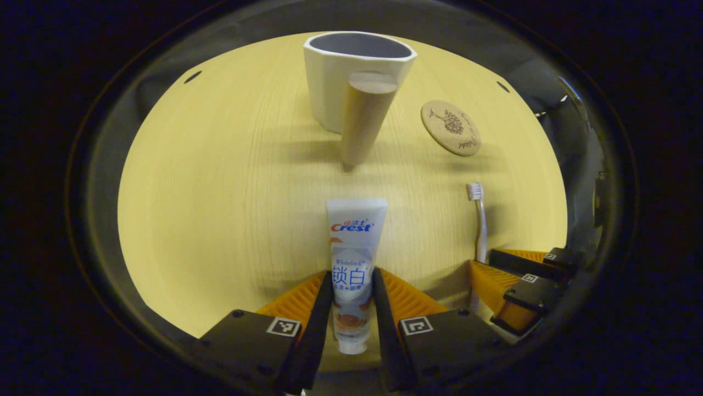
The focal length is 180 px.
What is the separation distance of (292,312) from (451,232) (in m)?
0.161

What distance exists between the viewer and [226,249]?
5.20 inches

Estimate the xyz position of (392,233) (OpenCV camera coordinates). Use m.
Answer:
(0.036, 0.032, 0.151)

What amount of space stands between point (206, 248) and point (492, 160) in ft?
1.247

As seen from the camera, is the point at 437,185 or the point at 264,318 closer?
the point at 264,318

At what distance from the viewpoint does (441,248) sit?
153 mm

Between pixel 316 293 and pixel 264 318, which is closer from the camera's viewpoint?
pixel 264 318

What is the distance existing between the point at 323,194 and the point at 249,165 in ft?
0.279

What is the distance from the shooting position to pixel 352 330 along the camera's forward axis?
4.09 inches

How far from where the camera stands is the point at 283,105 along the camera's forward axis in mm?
168

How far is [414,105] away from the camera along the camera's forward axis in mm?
186

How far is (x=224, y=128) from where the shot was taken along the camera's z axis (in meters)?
0.157

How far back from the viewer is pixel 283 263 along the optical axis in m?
0.136

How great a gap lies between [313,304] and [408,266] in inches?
3.82

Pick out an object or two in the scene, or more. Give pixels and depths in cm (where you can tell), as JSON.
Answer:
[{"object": "wooden desktop", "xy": [219, 192], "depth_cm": 14.4}, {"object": "round cork coaster", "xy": [451, 128]}, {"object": "white toothpaste tube", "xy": [354, 247]}, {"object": "white cup", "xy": [327, 89]}, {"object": "wooden handle", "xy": [365, 118]}, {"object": "toothbrush", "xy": [482, 220], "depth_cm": 15.7}]

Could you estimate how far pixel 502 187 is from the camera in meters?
0.181

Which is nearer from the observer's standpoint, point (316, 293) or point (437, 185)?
point (316, 293)

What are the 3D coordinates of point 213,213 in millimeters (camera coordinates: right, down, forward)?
(-141, 14, 139)
